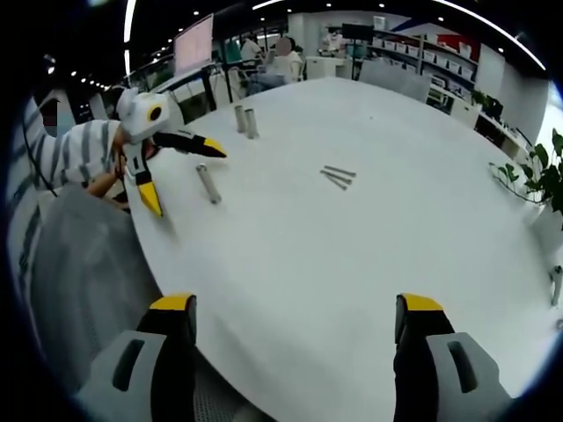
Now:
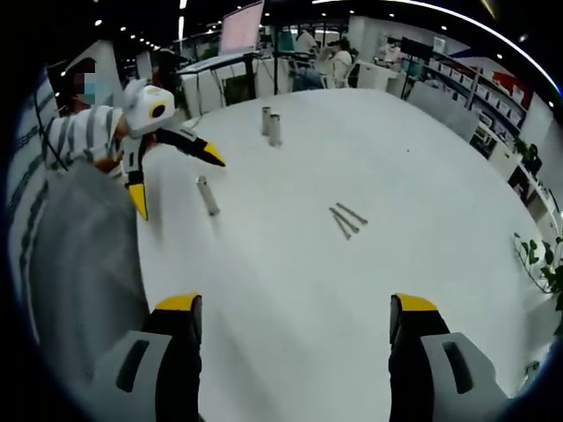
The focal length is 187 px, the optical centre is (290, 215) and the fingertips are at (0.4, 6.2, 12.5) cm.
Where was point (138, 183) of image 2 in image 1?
[147, 182]
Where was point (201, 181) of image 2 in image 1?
[202, 167]
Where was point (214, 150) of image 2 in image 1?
[213, 143]
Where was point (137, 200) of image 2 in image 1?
[149, 197]
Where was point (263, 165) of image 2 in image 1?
[249, 154]
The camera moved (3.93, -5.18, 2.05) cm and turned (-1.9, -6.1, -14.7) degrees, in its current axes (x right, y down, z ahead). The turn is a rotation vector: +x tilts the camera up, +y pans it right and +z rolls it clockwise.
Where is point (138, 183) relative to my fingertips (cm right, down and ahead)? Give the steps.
In image 1: (147, 182)
Lens distortion: too large to triangulate
Estimated depth ≈ 17.8 cm
Right of the camera ≈ -19.4 cm
Down from the camera ≈ -4.1 cm
From the fingertips = (right, down, depth) − fingertips = (-19.4, -4.1, 17.8) − (0.4, 6.2, 12.5) = (-19.8, -10.3, 5.3) cm
Would closing now pinch that exact spot? no
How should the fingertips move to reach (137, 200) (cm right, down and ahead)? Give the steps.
In image 1: (149, 197)
Lens distortion: too large to triangulate
Estimated depth ≈ 17.2 cm
Right of the camera ≈ -18.7 cm
Down from the camera ≈ -1.9 cm
From the fingertips = (right, down, depth) − fingertips = (-18.7, -1.9, 17.2) − (0.4, 6.2, 12.5) = (-19.1, -8.1, 4.7) cm
Would closing now pinch that exact spot? no
